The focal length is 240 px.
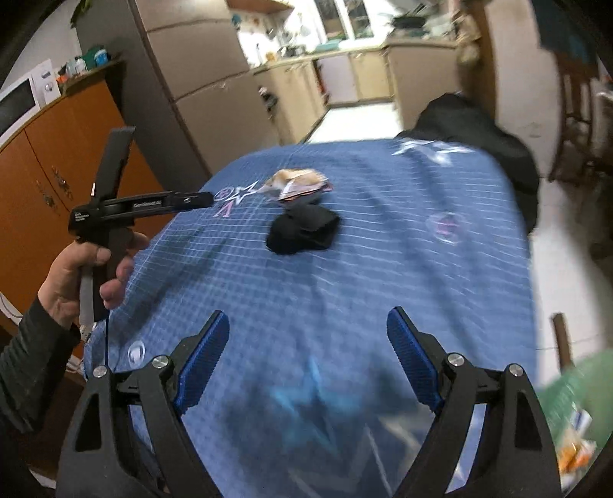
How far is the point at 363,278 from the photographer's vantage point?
0.21 metres

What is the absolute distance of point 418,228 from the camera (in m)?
0.23

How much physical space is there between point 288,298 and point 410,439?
164mm

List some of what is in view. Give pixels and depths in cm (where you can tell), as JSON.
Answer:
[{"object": "black wad", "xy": [305, 230], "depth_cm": 23.4}, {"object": "fridge", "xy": [199, 77], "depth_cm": 67.9}, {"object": "orange cabinet", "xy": [50, 161]}, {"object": "wrapper", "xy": [297, 184], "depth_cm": 27.5}]

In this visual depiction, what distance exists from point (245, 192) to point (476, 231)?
36.1 cm

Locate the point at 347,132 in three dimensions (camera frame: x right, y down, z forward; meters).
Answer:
(0.343, -1.073, 1.870)

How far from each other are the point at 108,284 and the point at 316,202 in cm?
27.2

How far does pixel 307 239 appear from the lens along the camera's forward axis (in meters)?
0.24

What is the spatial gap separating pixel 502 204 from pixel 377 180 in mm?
176

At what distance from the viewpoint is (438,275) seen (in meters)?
0.19

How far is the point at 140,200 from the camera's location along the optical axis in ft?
0.58

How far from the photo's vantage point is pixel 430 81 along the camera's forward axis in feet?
3.35

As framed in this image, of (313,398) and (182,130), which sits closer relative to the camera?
(313,398)

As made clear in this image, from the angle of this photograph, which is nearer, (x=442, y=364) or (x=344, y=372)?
(x=442, y=364)

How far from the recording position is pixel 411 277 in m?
0.20

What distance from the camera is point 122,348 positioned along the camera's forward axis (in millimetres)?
230

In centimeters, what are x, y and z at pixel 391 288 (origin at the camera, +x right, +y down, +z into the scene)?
(7.2, 3.0, 19.5)

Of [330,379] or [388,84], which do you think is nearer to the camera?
[330,379]
